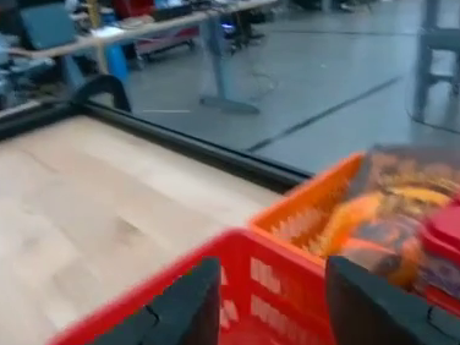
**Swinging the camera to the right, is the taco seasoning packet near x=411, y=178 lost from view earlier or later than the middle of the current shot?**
later

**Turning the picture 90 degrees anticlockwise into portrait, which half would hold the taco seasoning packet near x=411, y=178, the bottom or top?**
top

